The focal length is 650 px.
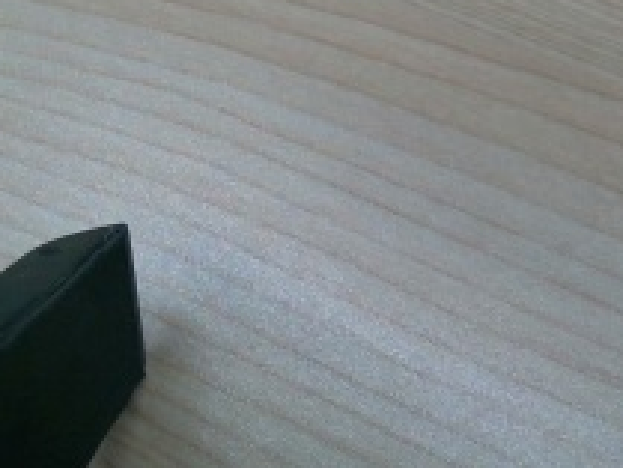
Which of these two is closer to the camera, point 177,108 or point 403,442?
point 403,442

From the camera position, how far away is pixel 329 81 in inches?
4.73

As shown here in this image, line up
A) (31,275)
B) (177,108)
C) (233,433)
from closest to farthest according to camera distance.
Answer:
(31,275), (233,433), (177,108)

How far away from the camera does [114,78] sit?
126 millimetres

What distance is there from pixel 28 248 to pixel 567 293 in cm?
8.8

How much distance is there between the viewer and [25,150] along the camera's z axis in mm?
122

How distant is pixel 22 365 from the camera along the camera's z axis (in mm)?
66

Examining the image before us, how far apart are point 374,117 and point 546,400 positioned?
56mm

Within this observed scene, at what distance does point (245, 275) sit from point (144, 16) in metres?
0.060

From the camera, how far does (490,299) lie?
0.100 meters

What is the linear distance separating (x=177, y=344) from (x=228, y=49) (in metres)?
0.057

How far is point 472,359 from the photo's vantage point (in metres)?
0.096

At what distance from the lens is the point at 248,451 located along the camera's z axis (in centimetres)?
9.6

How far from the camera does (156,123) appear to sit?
121mm

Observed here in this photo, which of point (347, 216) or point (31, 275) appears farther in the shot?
point (347, 216)

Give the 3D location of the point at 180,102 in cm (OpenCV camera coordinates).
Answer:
(-2.4, -2.4, 12.2)

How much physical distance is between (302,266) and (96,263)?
0.036m

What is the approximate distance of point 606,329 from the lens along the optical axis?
95mm

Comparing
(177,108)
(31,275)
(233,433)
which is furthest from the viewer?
(177,108)

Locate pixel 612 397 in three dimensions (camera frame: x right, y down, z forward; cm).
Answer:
(4.4, 2.4, 9.1)

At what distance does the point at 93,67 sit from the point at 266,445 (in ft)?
0.256

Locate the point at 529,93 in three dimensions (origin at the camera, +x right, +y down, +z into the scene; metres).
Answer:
(0.040, -0.026, 0.114)

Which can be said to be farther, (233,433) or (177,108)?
(177,108)
